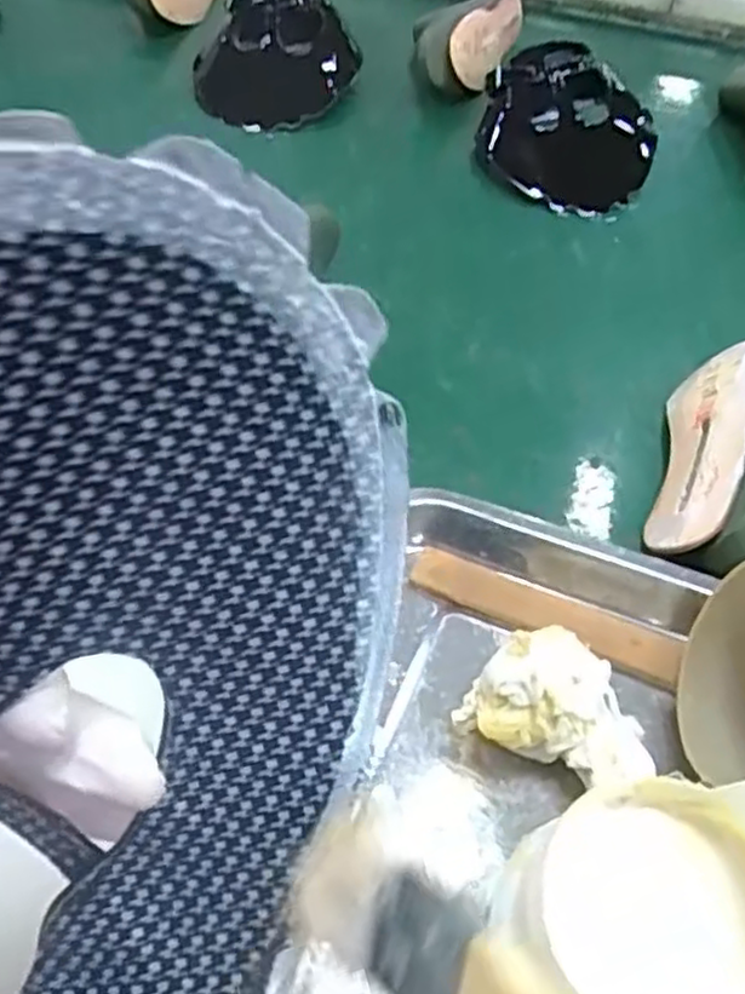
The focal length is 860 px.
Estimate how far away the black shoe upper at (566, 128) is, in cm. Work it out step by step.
Endpoints: (474, 139), (658, 139)
Actual size ≈ 15.3 cm
Size in pixels = 658 - 474 = 184 px
Distance = focal length × actual size / size in pixels = 860 × 15.3 / 184 = 71.5 cm
